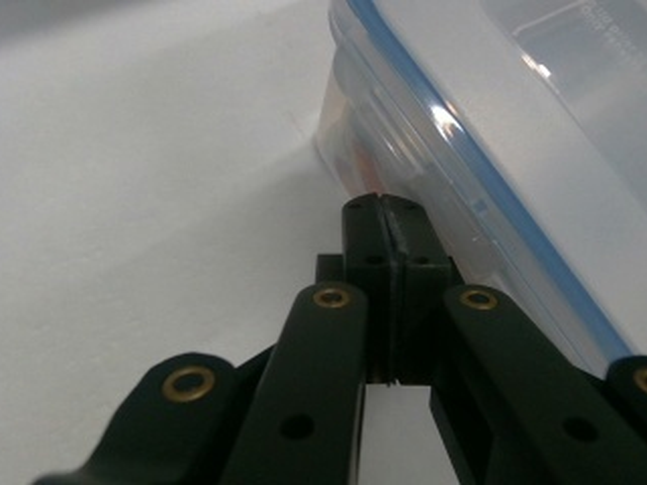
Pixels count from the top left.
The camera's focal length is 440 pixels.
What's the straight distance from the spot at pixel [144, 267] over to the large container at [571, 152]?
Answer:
My estimate is 16.1 cm.
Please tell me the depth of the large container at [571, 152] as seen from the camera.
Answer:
It's 16.9 cm away.
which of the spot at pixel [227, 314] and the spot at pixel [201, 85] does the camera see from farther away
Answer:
The spot at pixel [201, 85] is the more distant one.
